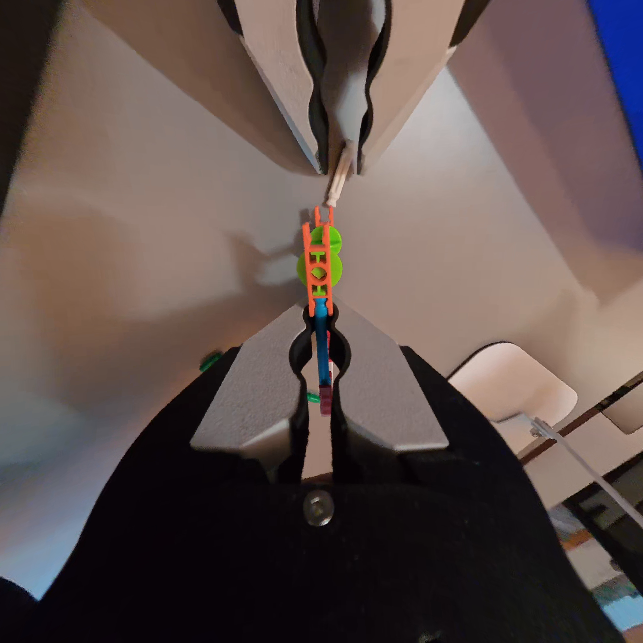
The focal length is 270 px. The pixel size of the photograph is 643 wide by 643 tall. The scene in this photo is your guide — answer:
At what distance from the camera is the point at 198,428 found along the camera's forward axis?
67 mm

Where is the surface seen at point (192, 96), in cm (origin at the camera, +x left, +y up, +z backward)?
(6.0, 10.4, -12.5)

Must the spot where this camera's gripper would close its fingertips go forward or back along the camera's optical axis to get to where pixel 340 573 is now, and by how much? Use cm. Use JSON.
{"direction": "back", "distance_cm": 11.1}

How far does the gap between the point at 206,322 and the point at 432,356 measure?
0.588 ft

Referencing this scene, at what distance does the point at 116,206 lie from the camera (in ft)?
0.46

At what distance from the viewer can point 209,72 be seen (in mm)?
122

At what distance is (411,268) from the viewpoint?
18.5cm

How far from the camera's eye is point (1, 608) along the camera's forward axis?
0.14 m

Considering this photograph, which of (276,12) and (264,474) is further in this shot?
(276,12)

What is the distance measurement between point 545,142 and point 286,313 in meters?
0.18

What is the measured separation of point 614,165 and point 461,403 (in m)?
0.22

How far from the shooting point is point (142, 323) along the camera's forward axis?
0.569 feet

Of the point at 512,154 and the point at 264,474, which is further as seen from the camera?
the point at 512,154

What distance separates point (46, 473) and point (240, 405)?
268mm

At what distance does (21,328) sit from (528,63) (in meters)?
0.32

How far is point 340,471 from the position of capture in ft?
0.27

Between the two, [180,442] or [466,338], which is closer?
[180,442]

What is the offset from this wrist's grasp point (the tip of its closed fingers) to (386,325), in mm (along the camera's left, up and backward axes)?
(-49, -18, -53)

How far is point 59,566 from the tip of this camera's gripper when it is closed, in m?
0.41

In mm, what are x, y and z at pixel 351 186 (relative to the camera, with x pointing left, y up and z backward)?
(-17, 77, -154)

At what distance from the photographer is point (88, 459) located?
22.0 centimetres

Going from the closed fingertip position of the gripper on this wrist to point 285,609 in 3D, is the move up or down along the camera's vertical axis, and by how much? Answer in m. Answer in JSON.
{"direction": "down", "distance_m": 0.056}

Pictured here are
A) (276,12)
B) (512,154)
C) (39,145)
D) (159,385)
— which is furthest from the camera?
(159,385)

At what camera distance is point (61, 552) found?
10.70 inches

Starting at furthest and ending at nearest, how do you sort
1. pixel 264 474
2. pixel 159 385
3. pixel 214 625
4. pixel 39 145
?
1. pixel 159 385
2. pixel 39 145
3. pixel 264 474
4. pixel 214 625

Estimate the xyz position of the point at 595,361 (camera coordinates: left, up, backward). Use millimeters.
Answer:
(-268, -39, -264)

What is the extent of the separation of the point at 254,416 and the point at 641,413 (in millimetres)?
484
